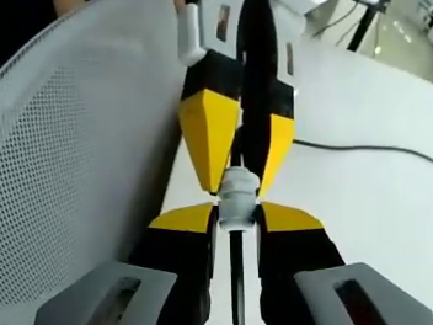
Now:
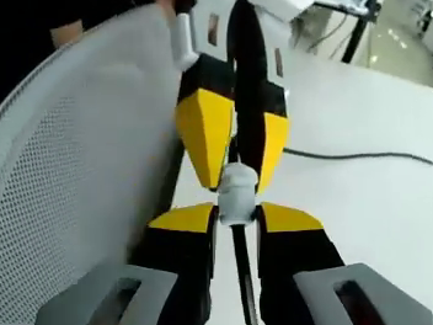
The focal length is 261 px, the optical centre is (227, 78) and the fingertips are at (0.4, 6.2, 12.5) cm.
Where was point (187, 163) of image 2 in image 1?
[186, 155]
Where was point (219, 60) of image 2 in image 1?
[227, 58]
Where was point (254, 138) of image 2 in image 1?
[258, 136]
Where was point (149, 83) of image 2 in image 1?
[151, 61]
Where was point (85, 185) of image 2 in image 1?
[80, 167]
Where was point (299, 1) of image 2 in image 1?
out of view
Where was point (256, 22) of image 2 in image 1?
[269, 15]
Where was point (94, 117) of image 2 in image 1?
[91, 94]
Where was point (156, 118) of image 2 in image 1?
[157, 100]
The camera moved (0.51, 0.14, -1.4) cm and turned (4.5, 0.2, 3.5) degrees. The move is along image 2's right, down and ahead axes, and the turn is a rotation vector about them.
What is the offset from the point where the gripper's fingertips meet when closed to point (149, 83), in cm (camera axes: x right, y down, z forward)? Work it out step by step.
Same point in image 1: (151, 61)
Lens distortion: small
Corrected for the turn = (151, 61) rotated by (-4.5, -0.2, -3.5) degrees = (150, 86)
Disparity in y = 86 - 83 = 3 px, too small to triangulate
Depth: about 33.1 cm
Right of the camera: about -10.2 cm
Down from the camera: about 0.6 cm
Offset = (right, down, depth) - fingertips = (-10.2, 0.6, 33.1) - (0.4, 6.2, 12.5) = (-10.6, -5.6, 20.6) cm
Is that point where the fingertips would close? no
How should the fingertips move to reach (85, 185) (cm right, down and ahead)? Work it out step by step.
Same point in image 1: (80, 167)
Lens distortion: too large to triangulate
Depth: about 21.3 cm
Right of the camera: about -13.9 cm
Down from the camera: about 10.4 cm
Offset = (right, down, depth) - fingertips = (-13.9, 10.4, 21.3) - (0.4, 6.2, 12.5) = (-14.3, 4.2, 8.8) cm
Is that point where the fingertips would close? no
